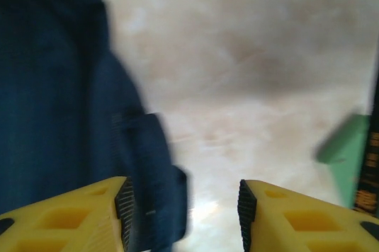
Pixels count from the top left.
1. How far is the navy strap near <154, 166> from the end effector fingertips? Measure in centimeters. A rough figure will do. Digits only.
8
